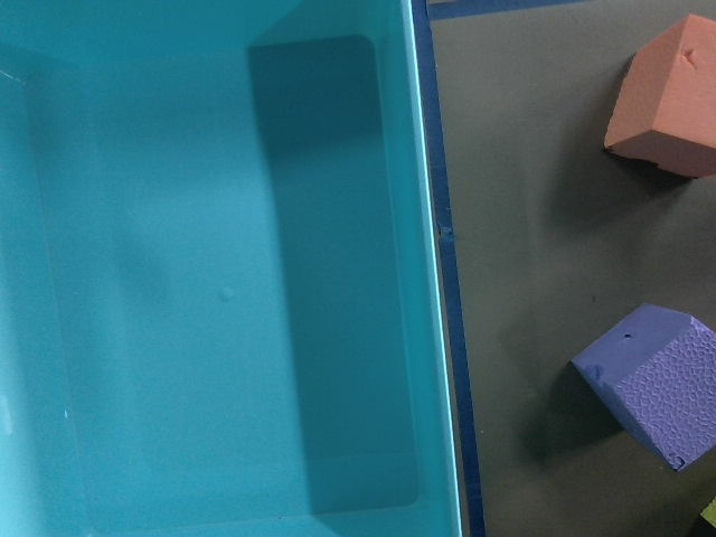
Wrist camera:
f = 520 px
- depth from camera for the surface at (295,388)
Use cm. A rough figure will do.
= 33
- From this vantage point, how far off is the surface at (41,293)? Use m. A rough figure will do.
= 0.32
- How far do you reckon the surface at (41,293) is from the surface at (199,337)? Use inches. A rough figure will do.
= 4
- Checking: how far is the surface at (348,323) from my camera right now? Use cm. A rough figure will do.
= 33
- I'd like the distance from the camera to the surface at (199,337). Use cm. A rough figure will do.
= 33
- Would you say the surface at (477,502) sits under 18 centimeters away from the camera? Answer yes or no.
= no
